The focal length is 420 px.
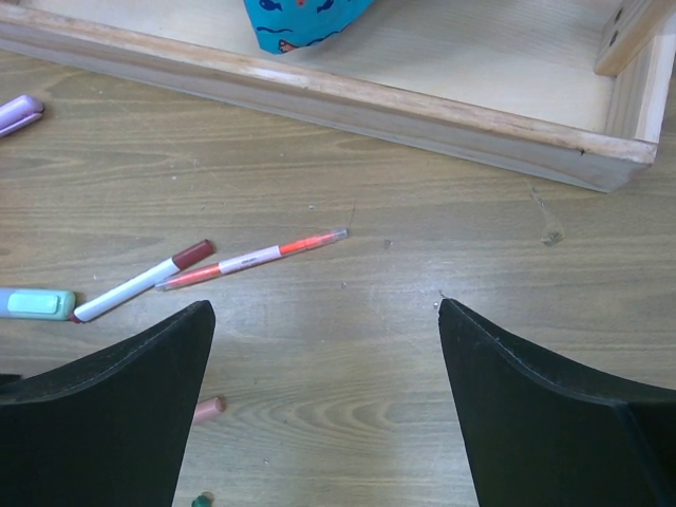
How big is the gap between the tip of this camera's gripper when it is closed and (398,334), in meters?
0.172

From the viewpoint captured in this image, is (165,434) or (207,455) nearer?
(165,434)

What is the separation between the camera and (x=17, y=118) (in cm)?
35.5

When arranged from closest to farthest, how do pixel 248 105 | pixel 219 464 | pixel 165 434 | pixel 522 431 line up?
pixel 522 431, pixel 165 434, pixel 219 464, pixel 248 105

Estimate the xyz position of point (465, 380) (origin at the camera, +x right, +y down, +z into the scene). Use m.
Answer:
(0.036, 0.036, 0.119)

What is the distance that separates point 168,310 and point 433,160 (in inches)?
9.56

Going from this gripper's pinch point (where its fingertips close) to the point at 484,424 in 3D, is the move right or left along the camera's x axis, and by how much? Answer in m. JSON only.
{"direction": "right", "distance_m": 0.042}

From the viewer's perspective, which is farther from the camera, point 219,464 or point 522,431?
point 219,464

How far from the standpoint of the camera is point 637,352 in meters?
0.294

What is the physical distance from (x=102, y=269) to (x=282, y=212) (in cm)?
15.5

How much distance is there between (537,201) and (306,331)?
20.5 cm

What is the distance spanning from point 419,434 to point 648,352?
174mm

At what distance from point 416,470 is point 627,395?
261mm

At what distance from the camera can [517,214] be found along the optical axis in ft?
1.052

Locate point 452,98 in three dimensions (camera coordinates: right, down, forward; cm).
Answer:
(9.2, -12.9, 33.8)

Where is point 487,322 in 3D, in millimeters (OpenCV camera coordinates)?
(41, 19, 116)

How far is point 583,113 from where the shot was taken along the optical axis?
327 millimetres

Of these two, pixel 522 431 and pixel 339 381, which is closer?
pixel 522 431

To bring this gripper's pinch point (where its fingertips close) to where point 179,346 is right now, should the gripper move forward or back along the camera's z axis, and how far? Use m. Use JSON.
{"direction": "back", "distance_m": 0.031}

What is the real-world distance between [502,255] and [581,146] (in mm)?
92

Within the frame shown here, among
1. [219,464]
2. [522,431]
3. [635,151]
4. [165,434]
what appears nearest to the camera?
[522,431]

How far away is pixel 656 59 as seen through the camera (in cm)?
28.0

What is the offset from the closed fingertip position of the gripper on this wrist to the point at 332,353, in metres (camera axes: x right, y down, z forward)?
(0.000, 0.053, 0.161)

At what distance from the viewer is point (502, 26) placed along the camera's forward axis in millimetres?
348

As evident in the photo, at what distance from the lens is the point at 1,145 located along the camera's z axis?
1.206 feet

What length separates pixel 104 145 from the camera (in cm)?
36.0

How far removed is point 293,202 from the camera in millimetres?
336
